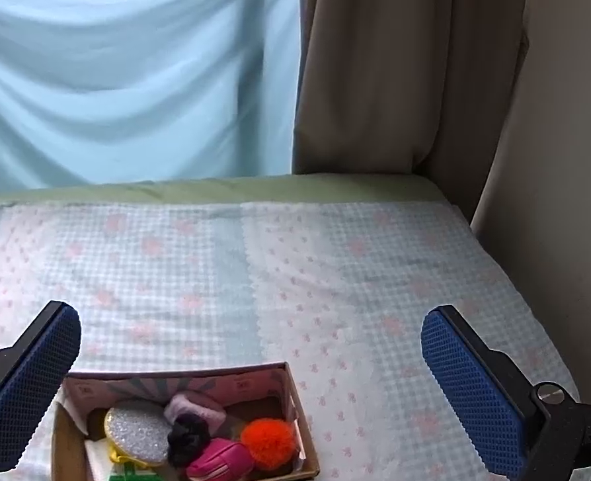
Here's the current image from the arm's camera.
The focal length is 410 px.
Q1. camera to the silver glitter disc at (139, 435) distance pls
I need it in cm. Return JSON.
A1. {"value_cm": 48.5}

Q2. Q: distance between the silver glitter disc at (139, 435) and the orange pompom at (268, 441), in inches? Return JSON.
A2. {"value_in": 6.9}

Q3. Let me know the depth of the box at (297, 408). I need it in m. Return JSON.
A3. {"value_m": 0.529}

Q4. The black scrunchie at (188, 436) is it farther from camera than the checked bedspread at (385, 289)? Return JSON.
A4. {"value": false}

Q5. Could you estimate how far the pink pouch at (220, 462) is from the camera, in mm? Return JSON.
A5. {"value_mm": 450}

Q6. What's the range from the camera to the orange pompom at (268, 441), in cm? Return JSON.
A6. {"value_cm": 50.9}

